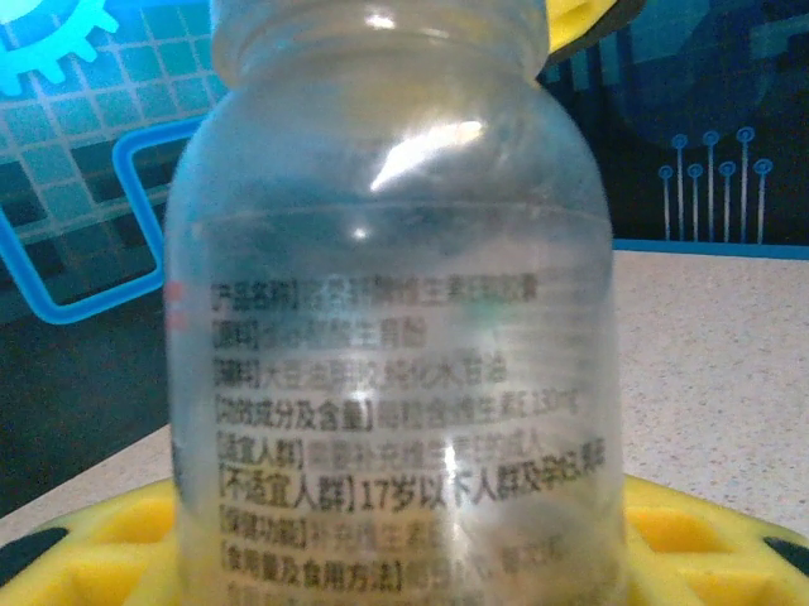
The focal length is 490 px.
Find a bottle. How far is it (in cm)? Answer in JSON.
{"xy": [397, 415], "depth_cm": 4.7}
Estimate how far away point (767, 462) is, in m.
0.302
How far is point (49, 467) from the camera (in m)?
0.467
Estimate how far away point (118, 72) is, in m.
0.472
